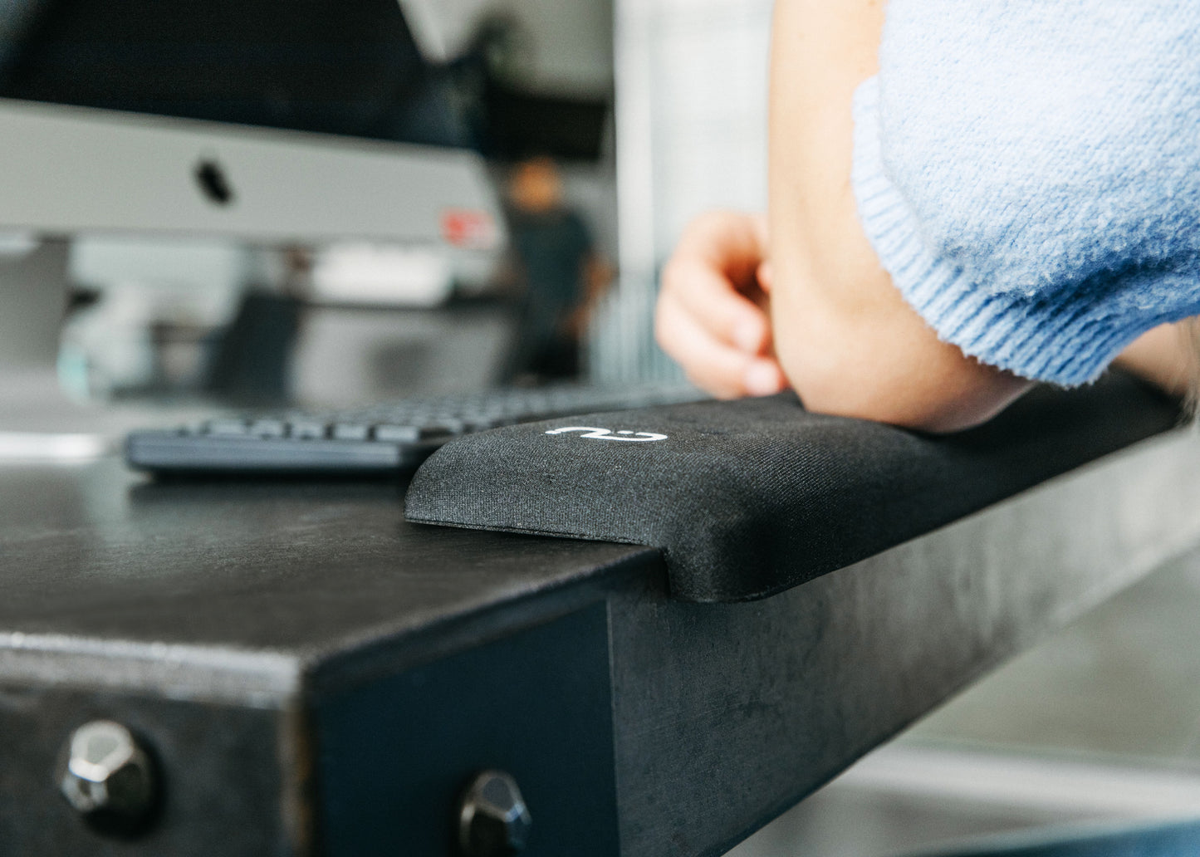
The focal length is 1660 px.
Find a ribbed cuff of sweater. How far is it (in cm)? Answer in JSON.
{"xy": [966, 302], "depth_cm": 67.0}
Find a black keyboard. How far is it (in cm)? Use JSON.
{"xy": [365, 433], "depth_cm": 78.7}
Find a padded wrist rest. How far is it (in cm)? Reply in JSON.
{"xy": [766, 482], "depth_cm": 59.7}
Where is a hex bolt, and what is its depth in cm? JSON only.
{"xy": [107, 774], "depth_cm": 47.4}
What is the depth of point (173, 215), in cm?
113.1
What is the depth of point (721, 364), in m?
0.895
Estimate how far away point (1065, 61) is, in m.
0.592
